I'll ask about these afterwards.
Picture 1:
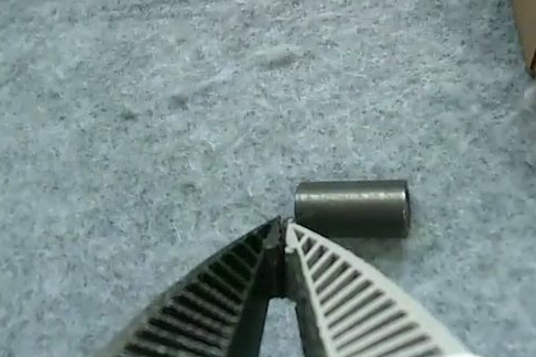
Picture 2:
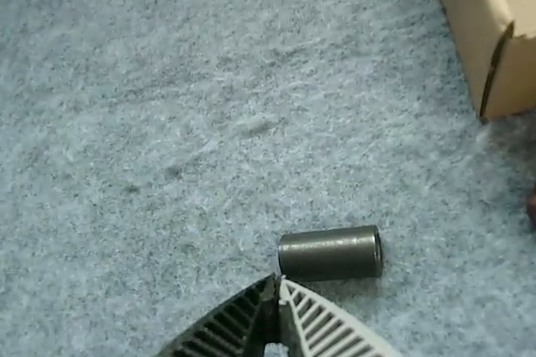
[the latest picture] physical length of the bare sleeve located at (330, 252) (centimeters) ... 3.5
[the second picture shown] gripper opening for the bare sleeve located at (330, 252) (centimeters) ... 1.7
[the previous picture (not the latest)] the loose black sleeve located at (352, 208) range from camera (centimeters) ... 14.7
